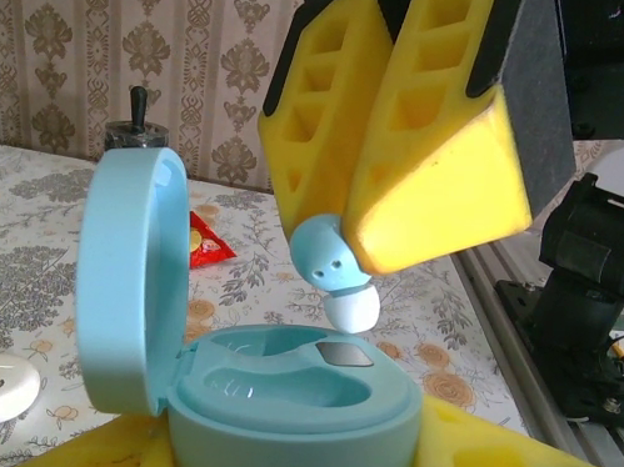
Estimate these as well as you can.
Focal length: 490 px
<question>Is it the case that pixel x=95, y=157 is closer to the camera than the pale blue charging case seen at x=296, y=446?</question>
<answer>nope</answer>
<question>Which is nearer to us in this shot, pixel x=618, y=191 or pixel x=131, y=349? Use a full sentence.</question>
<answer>From the camera's viewpoint, the closer of pixel x=618, y=191 and pixel x=131, y=349 is pixel x=131, y=349.</answer>
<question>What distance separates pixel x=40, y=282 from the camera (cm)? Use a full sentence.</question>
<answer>From the viewpoint of this photo, pixel x=40, y=282 is 40.2cm away.</answer>
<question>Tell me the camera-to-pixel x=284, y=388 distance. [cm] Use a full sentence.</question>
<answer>The distance from the camera to pixel x=284, y=388 is 7.6cm.</answer>
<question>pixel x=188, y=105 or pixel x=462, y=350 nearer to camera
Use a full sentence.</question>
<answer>The nearer to the camera, of pixel x=188, y=105 and pixel x=462, y=350, is pixel x=462, y=350.</answer>
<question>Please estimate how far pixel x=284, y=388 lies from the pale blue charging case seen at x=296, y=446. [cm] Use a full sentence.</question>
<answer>Going straight from pixel x=284, y=388 to the pale blue charging case seen at x=296, y=446 covers 1.9cm.</answer>
